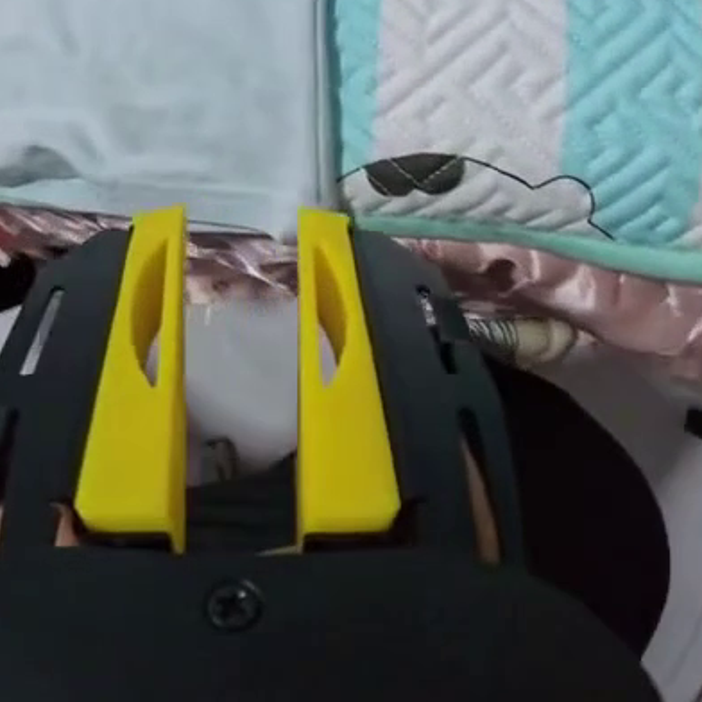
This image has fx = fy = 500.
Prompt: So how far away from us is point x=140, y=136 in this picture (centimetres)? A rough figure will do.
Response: ~23 centimetres

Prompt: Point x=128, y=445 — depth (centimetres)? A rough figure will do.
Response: ~7 centimetres

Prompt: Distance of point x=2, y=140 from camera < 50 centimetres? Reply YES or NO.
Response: YES

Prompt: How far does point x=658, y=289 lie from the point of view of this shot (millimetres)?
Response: ~248 millimetres

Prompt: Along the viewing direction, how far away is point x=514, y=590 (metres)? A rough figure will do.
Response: ~0.06 metres

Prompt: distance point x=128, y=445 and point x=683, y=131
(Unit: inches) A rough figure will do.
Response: ~9 inches

